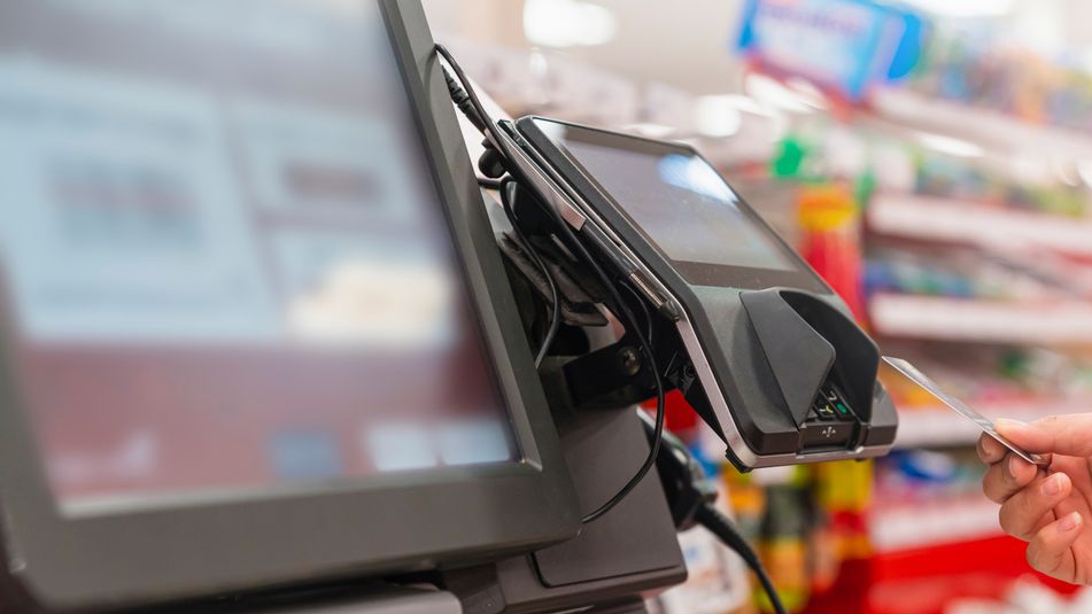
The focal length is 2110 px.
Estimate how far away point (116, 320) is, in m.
0.69
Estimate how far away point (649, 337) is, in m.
0.84
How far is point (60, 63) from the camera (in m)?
0.69
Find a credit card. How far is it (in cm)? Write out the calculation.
Position in the image: (962, 409)
Edge pixels: (888, 357), (1045, 467)
Size in the image = √((1045 − 888)² + (467 − 357)²) = 192 px
Actual size ≈ 8.0 cm
Depth = focal length × actual size ÷ size in the image = 2110 × 8.0 ÷ 192 = 87.9 cm
